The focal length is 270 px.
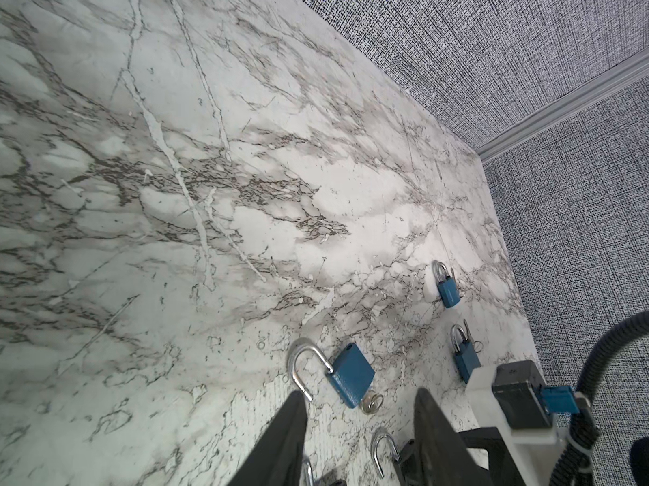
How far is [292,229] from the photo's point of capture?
0.851ft

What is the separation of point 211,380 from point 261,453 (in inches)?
5.32

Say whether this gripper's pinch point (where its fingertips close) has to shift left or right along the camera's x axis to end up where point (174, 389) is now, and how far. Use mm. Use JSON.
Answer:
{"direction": "left", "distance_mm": 98}

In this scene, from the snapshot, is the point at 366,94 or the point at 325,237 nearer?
the point at 325,237

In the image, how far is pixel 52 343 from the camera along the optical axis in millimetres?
151

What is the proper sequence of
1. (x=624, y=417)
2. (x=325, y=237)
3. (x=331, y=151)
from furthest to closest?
(x=624, y=417)
(x=331, y=151)
(x=325, y=237)

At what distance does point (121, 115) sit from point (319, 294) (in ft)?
0.618

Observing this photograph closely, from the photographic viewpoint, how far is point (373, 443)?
0.236 m

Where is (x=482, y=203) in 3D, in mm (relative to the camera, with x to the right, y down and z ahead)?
(391, -91, 626)

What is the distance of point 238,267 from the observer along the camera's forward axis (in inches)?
8.56

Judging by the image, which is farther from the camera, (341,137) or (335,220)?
(341,137)

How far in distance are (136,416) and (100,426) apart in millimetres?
14

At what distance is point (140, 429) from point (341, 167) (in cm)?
27.8

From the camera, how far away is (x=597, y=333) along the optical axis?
0.530 m

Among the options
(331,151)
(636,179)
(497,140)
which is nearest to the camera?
(331,151)

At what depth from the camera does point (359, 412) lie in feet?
0.785

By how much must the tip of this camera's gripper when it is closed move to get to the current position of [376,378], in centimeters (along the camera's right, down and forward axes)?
(4.1, 7.3, 17.0)

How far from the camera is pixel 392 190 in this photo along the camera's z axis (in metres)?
0.388

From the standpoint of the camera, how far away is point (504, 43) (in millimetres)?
504

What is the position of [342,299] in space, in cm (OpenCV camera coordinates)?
(2.0, 5.3, 26.8)

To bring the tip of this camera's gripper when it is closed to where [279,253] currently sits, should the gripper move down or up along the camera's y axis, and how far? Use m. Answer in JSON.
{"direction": "up", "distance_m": 0.044}

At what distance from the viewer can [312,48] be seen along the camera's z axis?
370mm

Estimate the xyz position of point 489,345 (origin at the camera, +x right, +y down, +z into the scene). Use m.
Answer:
(0.283, 0.164, 0.429)

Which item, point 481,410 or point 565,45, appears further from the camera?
point 565,45

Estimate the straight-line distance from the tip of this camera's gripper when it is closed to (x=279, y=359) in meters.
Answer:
0.132

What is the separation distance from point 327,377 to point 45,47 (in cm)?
27.7

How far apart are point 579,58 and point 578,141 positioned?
0.574ft
